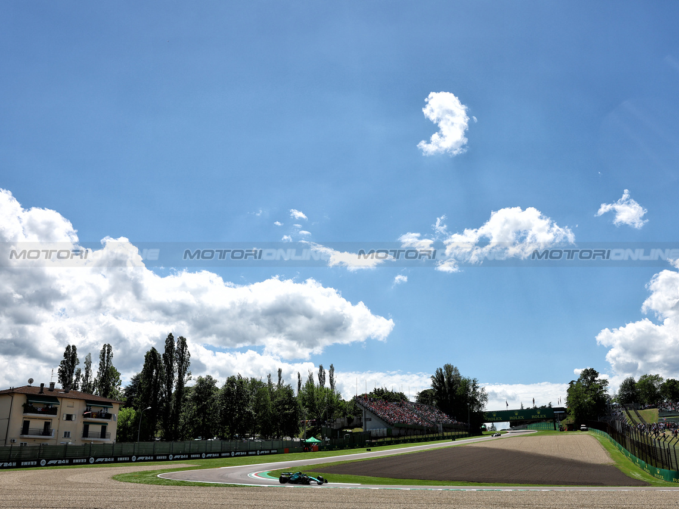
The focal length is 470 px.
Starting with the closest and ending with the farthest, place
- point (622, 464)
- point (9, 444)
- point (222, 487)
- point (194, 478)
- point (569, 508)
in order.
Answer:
point (569, 508) → point (222, 487) → point (194, 478) → point (622, 464) → point (9, 444)

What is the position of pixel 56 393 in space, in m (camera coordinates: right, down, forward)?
(-39.34, 19.40, 66.41)

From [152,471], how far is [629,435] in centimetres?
4939

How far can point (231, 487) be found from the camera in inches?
1251

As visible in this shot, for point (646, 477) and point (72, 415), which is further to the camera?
point (72, 415)

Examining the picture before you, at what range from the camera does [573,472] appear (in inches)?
1611

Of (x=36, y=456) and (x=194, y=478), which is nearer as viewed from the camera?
(x=194, y=478)

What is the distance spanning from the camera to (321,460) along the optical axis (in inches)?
2169

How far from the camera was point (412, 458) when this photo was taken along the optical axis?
55536 millimetres

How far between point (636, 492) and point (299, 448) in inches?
2095

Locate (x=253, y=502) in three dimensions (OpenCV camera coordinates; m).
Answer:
(-4.41, 12.78, 24.44)

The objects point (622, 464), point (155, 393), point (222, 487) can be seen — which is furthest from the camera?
point (155, 393)

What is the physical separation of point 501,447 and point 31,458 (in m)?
58.3

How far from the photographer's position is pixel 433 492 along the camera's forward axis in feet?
98.6

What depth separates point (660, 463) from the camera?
37.7m

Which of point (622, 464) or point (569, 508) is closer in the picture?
point (569, 508)

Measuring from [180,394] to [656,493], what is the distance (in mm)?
65460

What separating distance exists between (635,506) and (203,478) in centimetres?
2982

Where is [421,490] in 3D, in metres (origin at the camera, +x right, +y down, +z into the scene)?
(5.39, 15.56, 31.17)

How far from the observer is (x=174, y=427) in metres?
74.8

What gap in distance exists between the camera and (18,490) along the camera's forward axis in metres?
27.5

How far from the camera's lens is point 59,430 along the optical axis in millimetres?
64823

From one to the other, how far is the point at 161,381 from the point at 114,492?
52774 mm
